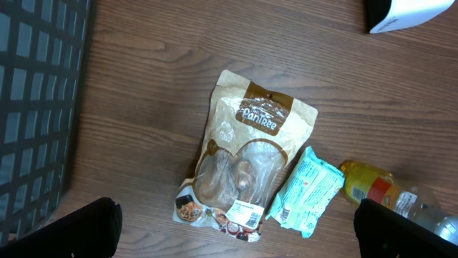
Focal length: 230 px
The approach-axis offset between the TCP and the brown snack pouch at 261,122 is 0.232 m.
The image puts the teal packet at 313,183 at a depth of 0.336 m.
Lining my fingers up with the brown snack pouch at 261,122 takes a sideways move of 0.044 m right.
The teal packet at 313,183 is positioned to the gripper's right.
